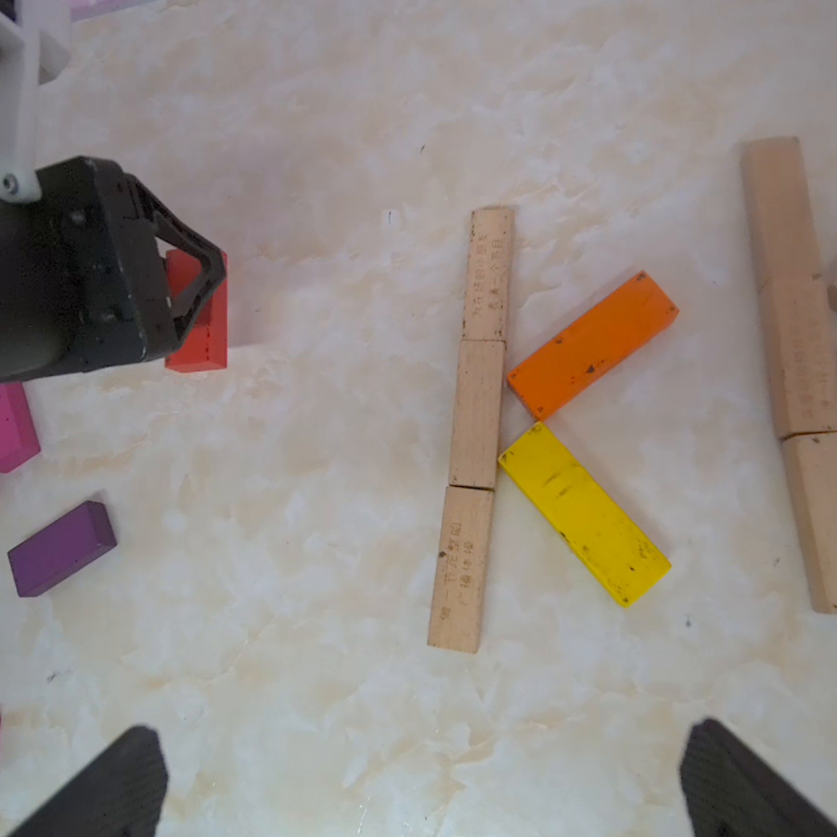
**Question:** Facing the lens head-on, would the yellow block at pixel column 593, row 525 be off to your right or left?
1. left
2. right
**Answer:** 1.

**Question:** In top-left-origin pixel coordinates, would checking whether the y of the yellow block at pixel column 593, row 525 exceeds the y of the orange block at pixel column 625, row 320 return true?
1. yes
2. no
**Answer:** 1.

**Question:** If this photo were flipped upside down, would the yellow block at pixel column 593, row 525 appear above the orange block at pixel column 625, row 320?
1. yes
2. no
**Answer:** 1.

